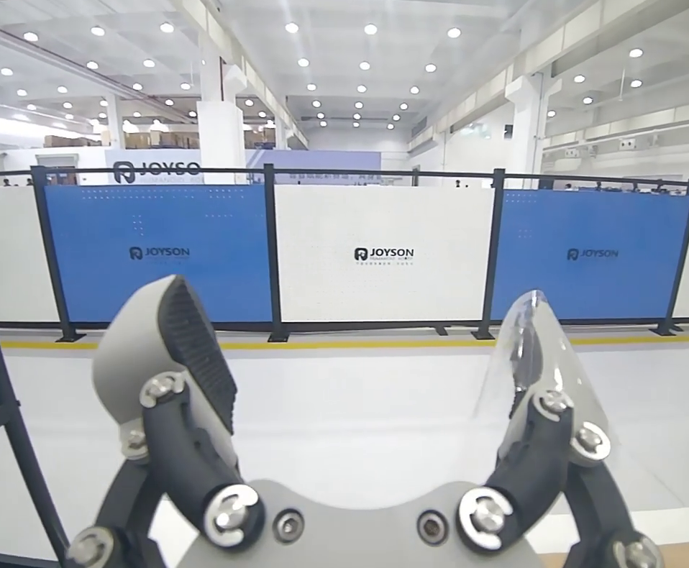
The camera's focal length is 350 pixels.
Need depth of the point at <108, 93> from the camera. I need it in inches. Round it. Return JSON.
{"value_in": 296}
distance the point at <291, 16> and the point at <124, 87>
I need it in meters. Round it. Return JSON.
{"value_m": 4.07}
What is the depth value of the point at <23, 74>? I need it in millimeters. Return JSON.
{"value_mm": 7043}
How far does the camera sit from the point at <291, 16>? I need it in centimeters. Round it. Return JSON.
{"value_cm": 670}
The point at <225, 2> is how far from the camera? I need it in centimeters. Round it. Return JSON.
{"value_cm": 620}
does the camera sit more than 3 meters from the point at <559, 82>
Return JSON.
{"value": true}
